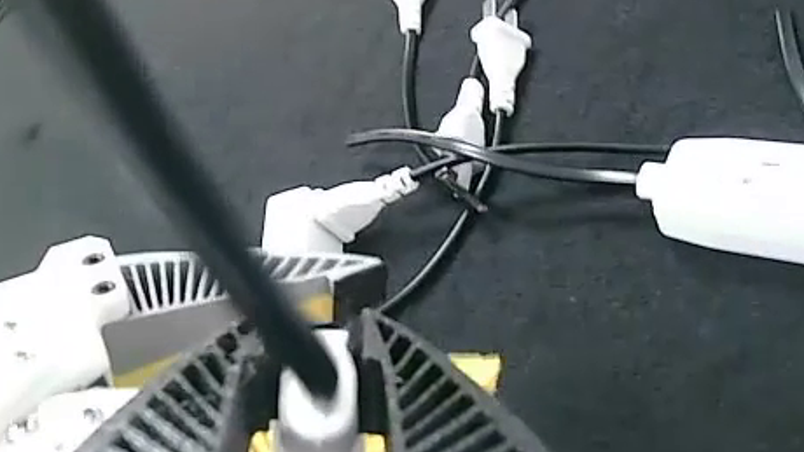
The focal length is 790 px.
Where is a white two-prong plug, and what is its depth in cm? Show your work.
Location: (313, 423)
Edge pixels: (277, 412), (359, 405)
Span in the image = √((359 - 277)² + (412 - 405)²) = 82 px
True span ≈ 1.2 cm
Depth = focal length · true span / span in the image = 790 · 1.2 / 82 = 11.6 cm
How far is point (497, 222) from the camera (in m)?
0.288
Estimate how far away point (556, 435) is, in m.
0.235
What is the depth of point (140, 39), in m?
0.513
